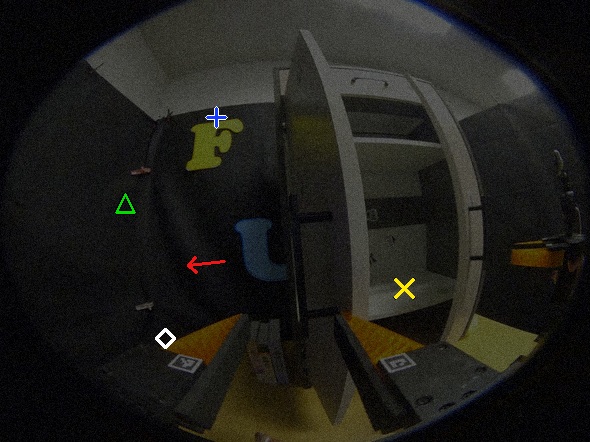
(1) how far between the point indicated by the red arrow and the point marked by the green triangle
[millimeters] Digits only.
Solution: 452
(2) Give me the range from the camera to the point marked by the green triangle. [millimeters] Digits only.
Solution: 619
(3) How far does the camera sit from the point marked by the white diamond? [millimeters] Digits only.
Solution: 657
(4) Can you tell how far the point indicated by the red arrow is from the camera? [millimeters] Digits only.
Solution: 800
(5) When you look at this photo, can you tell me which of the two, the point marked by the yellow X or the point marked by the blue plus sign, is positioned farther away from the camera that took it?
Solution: point marked by the blue plus sign
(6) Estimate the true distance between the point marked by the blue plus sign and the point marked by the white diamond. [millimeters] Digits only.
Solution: 1357
